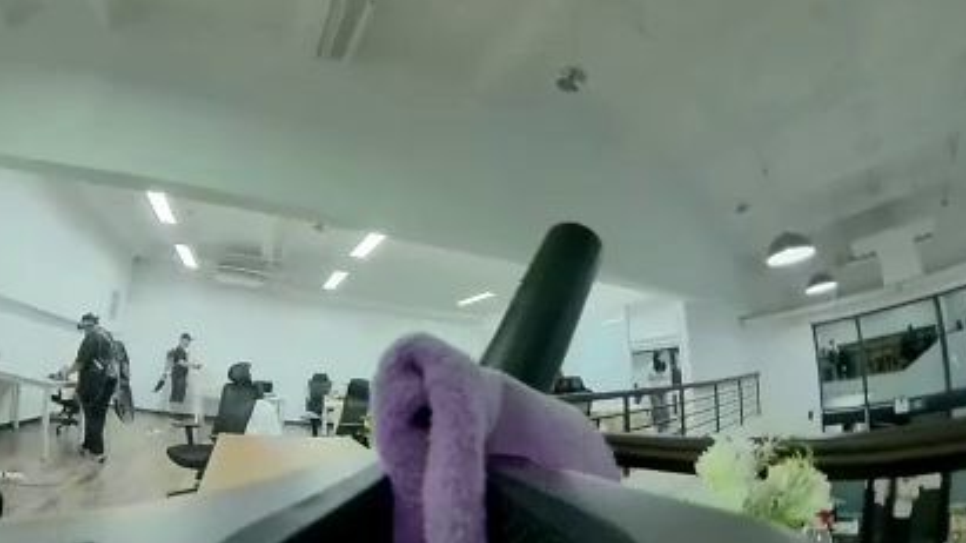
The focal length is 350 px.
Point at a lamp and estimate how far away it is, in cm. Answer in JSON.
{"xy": [544, 302], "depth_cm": 19.5}
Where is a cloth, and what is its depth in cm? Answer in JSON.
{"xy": [438, 480], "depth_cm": 7.4}
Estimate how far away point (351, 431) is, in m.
3.33
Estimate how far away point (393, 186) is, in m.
2.39
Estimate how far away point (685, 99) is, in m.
2.45
